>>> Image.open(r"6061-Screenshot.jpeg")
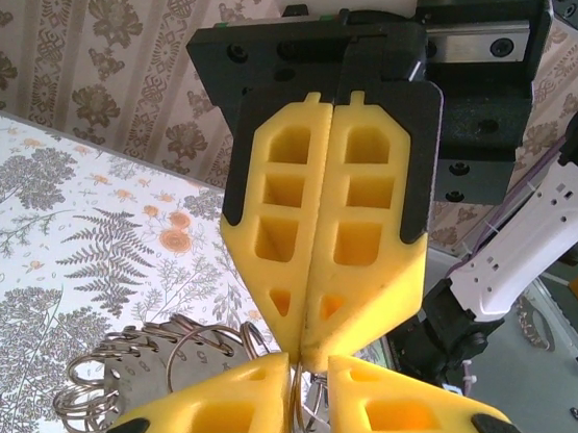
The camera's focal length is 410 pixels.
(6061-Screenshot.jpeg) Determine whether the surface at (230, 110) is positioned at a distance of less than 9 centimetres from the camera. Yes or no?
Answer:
no
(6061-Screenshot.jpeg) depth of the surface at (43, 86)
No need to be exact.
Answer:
61 centimetres
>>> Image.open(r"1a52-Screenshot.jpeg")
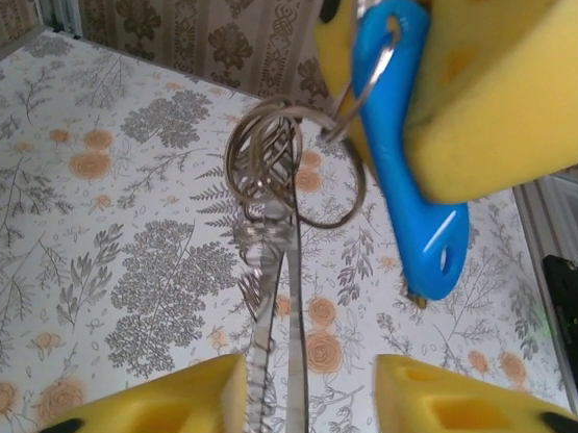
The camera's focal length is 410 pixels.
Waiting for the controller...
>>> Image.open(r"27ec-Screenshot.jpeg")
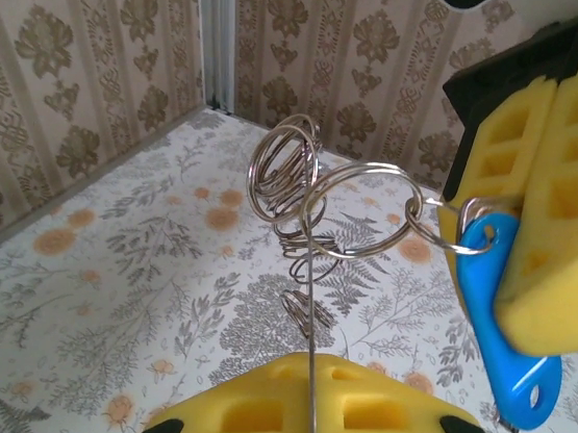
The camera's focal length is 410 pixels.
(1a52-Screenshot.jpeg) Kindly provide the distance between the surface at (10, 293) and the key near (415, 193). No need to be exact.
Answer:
37 centimetres
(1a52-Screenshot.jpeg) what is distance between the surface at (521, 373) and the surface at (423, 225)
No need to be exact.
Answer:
42 centimetres
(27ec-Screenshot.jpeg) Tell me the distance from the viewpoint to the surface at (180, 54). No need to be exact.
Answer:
64 centimetres
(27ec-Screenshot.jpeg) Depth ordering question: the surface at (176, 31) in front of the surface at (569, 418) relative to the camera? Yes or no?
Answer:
no
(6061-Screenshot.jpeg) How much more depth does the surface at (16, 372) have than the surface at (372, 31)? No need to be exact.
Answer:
23 centimetres
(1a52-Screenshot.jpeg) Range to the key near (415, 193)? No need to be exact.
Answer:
6 centimetres
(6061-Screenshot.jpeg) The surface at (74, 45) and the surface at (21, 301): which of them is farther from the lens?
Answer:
the surface at (74, 45)
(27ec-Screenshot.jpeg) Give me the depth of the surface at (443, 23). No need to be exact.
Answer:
52 centimetres
